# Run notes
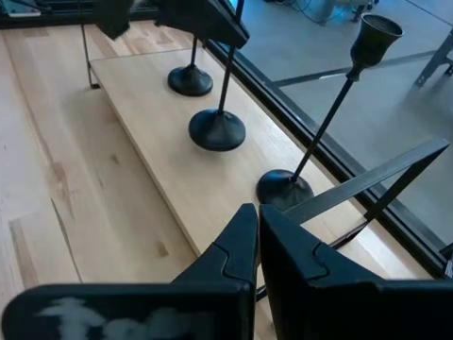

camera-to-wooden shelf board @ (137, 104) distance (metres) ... 0.4
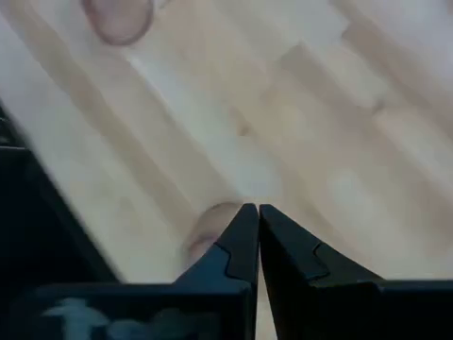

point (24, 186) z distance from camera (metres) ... 0.3
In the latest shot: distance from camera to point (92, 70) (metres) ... 0.3
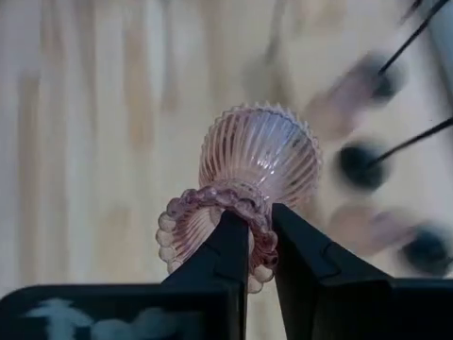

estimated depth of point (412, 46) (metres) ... 0.4
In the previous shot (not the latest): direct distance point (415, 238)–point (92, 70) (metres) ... 0.3
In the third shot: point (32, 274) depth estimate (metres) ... 0.4
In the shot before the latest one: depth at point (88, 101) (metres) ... 0.3
